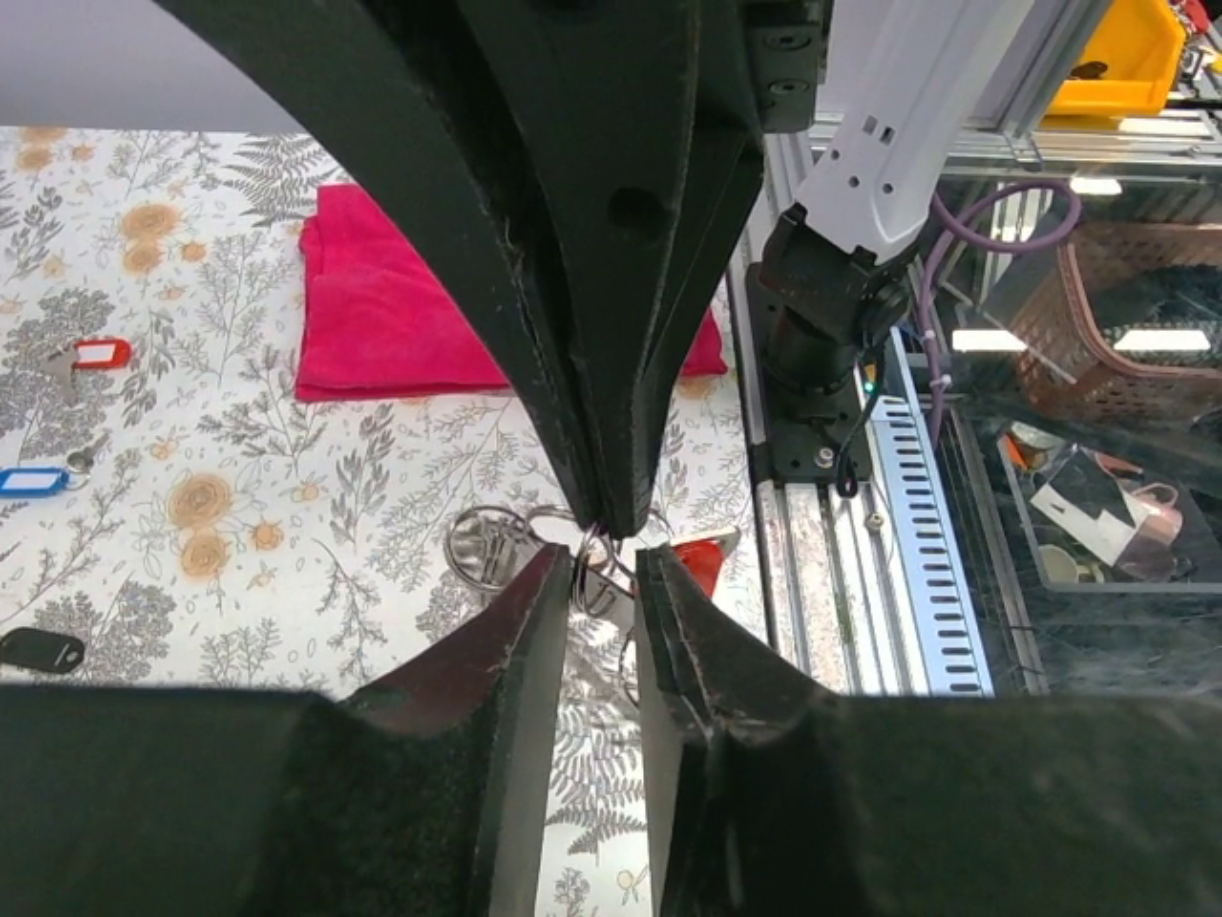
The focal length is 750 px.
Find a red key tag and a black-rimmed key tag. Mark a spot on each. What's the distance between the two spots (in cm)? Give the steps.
Red key tag: pixel (100, 352), depth ≈ 53.7 cm
Black-rimmed key tag: pixel (27, 648), depth ≈ 42.9 cm
Offset in the image plane ≈ 19.3 cm
Depth offset = 53.7 − 42.9 = 10.8 cm
Distance = √(offset in the image plane² + depth offset²) = √(19.3² + 10.8²) = 22.1 cm
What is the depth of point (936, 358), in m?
0.566
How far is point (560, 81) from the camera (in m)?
0.072
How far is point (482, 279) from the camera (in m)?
0.104
